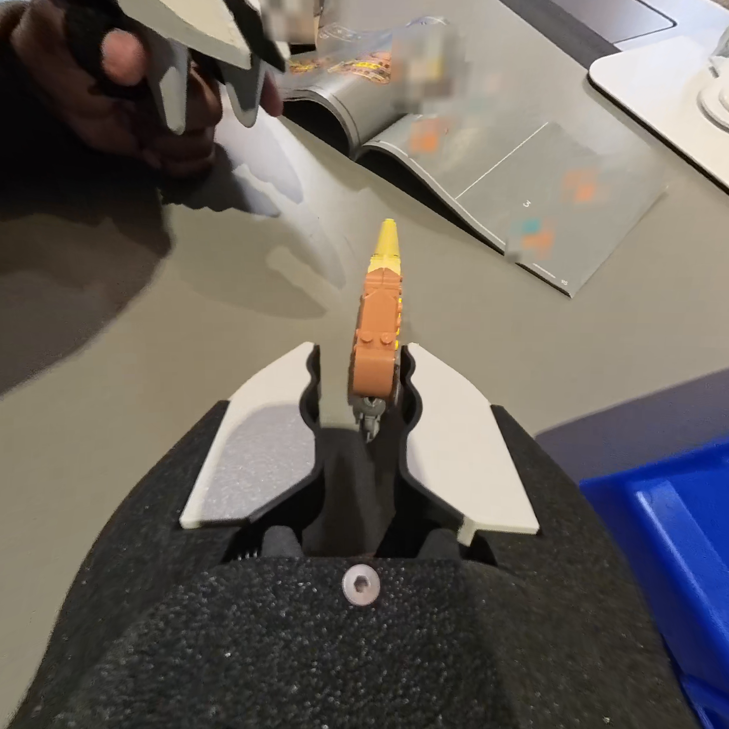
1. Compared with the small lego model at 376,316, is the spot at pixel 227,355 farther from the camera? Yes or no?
yes
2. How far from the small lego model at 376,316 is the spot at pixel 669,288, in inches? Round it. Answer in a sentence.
The distance from the spot at pixel 669,288 to the small lego model at 376,316 is 8 in.
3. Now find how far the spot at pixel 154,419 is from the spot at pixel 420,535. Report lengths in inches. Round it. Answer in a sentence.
Between the spot at pixel 420,535 and the spot at pixel 154,419, the distance is 6 in.
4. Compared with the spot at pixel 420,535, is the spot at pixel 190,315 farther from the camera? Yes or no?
yes
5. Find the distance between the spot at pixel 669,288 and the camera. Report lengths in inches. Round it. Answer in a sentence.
The range from the camera to the spot at pixel 669,288 is 8 in.
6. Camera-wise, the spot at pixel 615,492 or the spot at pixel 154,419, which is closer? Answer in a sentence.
Between the spot at pixel 615,492 and the spot at pixel 154,419, the lens is nearest to the spot at pixel 615,492.
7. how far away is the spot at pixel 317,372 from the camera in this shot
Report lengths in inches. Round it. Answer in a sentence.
The spot at pixel 317,372 is at a depth of 5 in.
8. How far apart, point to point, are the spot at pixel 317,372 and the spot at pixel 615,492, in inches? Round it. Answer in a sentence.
Taking depth into account, the spot at pixel 317,372 and the spot at pixel 615,492 are 4 in apart.
